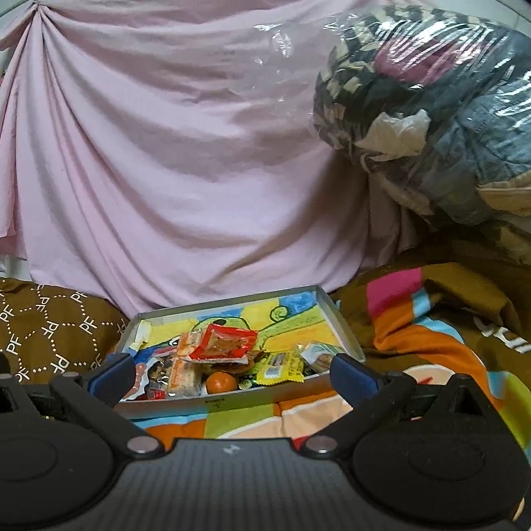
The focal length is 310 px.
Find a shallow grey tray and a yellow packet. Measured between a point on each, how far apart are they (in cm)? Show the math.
Shallow grey tray: pixel (316, 383), depth ≈ 32.9 cm
Yellow packet: pixel (283, 366), depth ≈ 34.0 cm
Offset in the image plane ≈ 4.1 cm
Depth offset = 34.0 - 32.9 = 1.1 cm
Total distance = √(offset in the image plane² + depth offset²) = √(4.1² + 1.1²) = 4.2 cm
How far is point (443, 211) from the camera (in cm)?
36.1
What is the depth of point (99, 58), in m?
0.53
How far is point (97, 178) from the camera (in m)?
0.58
